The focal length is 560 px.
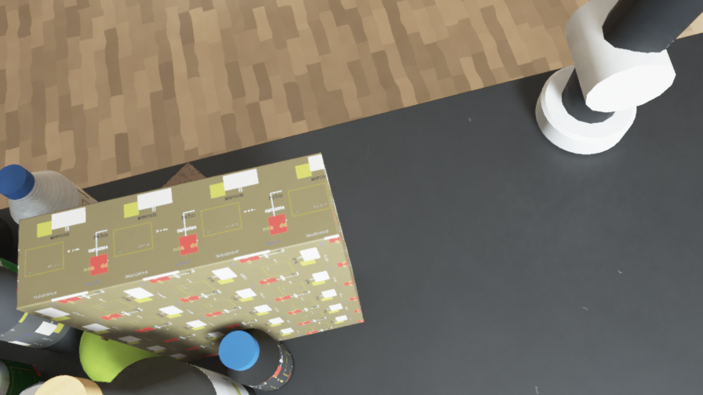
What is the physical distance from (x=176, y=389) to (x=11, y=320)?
0.697ft

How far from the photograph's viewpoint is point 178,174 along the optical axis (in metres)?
0.62

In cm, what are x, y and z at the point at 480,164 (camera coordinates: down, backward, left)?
(-3.8, -64.6, -14.9)

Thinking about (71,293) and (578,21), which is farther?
(578,21)

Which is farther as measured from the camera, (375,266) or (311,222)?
(375,266)

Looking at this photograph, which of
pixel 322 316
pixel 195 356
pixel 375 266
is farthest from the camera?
pixel 375 266

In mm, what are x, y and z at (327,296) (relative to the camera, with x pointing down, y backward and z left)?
(81, -453, 19)

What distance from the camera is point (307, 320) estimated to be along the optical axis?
522mm

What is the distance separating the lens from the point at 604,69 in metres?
0.51

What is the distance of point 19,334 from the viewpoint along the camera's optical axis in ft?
1.66

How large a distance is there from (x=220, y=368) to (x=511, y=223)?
1.141 ft

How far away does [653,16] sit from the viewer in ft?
1.54

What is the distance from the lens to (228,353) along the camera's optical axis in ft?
1.47

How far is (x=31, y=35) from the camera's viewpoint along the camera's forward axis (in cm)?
158.8

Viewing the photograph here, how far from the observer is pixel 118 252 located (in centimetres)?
33.2

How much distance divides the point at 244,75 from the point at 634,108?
107.2 centimetres

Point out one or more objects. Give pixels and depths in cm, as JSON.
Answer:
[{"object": "box", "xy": [195, 262], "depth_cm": 32.7}, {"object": "bottle", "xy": [256, 360], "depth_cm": 46.1}]

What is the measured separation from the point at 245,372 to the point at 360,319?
0.15 meters
